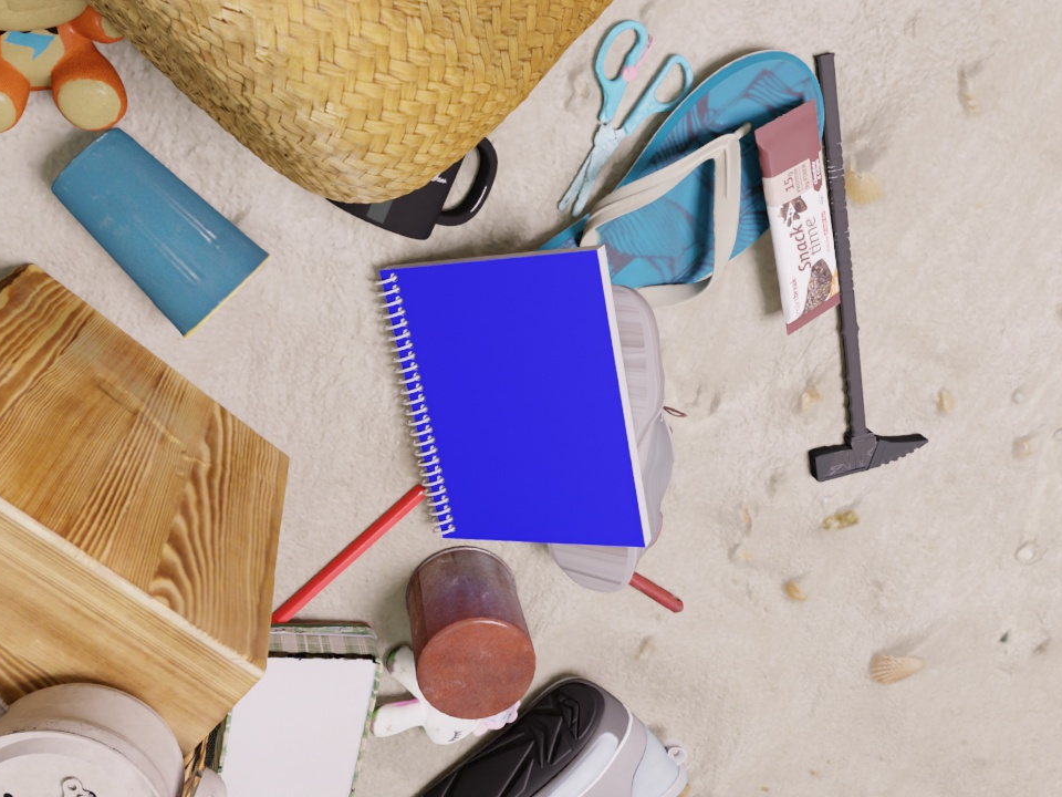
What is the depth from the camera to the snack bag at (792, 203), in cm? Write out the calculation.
Opposite edges: (784, 113), (812, 320)
Physical size parallel to the image plane: about 14.6 cm
Apparent size = sqrt((812 - 784)^2 + (320 - 113)^2) = 209 px
Focal length: about 1020 px
Distance from the camera = focal length * physical size / apparent size = 1020 * 14.6 / 209 = 71.3 cm
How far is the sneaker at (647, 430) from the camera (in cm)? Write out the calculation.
Opposite edges: (649, 304), (581, 586)
Physical size parallel to the image plane: about 21.1 cm
Apparent size = sqrt((649 - 581)^2 + (586 - 304)^2) = 290 px
Distance from the camera = focal length * physical size / apparent size = 1020 * 21.1 / 290 = 74.2 cm
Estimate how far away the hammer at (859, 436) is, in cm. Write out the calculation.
Opposite edges: (832, 54), (827, 480)
Physical size parallel to the image plane: about 32.1 cm
Apparent size = sqrt((832 - 827)^2 + (480 - 54)^2) = 426 px
Distance from the camera = focal length * physical size / apparent size = 1020 * 32.1 / 426 = 76.9 cm
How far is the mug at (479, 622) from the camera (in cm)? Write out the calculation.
Opposite edges: (470, 546), (470, 719)
Physical size parallel to the image plane: about 13.2 cm
Apparent size = 719 - 546 = 173 px
Distance from the camera = focal length * physical size / apparent size = 1020 * 13.2 / 173 = 77.8 cm
